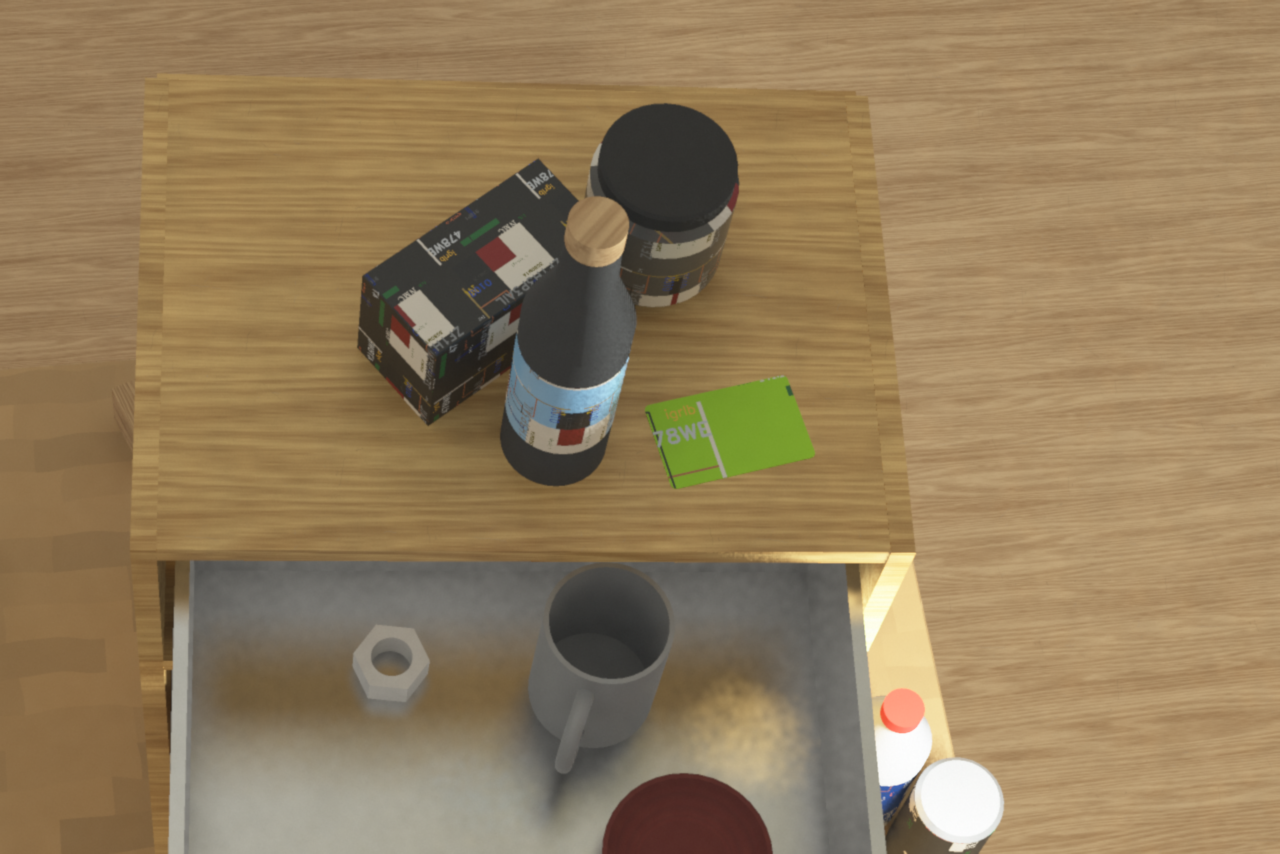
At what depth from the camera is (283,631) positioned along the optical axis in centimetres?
169.7

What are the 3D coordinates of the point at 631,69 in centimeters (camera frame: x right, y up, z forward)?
(-1.0, 44.1, 355.1)

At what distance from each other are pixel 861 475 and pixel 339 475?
0.959ft

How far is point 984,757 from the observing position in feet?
10.450

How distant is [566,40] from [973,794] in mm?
1680

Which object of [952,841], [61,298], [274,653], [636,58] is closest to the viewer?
[274,653]

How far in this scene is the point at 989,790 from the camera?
2094 millimetres

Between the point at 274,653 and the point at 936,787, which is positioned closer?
the point at 274,653

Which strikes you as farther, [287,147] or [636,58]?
[636,58]

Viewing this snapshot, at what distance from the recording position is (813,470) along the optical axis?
1617mm

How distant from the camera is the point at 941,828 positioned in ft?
6.810

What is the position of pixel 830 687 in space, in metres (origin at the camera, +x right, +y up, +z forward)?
(0.111, -0.152, 1.678)

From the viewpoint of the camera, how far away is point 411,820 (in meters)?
1.653

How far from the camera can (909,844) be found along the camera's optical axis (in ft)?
6.967

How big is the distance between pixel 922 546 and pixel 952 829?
123.4cm

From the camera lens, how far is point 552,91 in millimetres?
1713

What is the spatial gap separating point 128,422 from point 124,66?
52.18 inches

